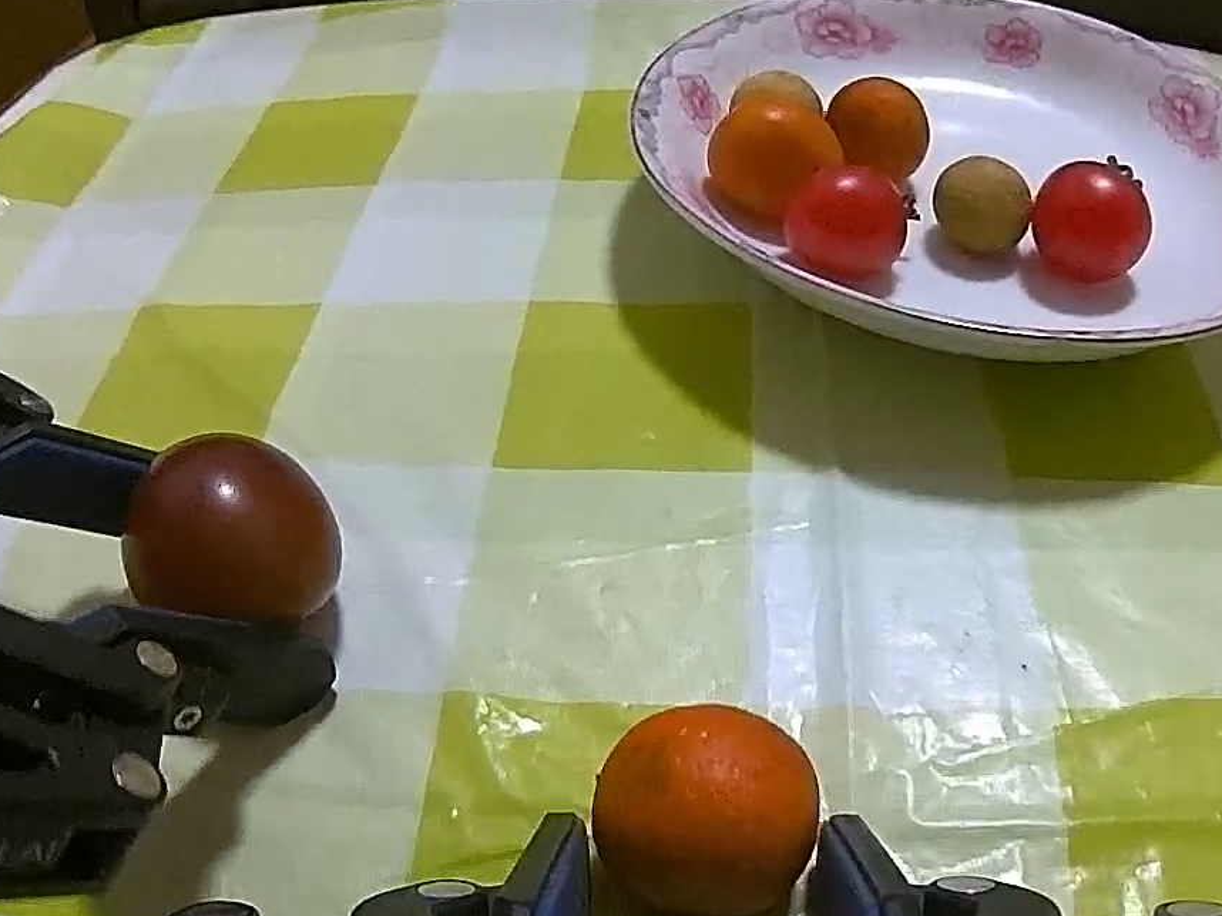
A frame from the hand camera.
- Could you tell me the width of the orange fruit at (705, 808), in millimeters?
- 30mm.
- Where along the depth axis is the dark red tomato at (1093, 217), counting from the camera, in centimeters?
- 23.0cm.
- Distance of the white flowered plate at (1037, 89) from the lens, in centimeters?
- 29.6cm.
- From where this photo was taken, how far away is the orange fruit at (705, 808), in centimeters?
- 13.0cm.
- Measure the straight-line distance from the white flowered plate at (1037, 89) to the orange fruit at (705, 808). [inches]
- 10.6in.
